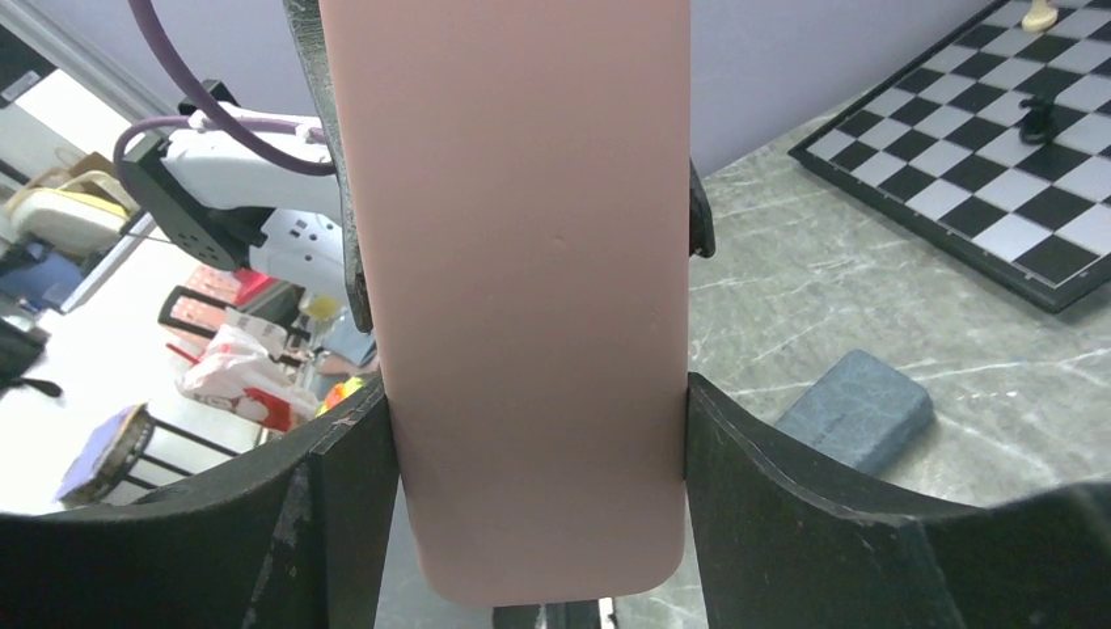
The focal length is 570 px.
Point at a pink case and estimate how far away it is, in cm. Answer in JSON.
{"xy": [515, 101], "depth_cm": 10.8}
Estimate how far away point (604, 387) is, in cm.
12.8
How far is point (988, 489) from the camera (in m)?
0.361
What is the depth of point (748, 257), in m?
0.597
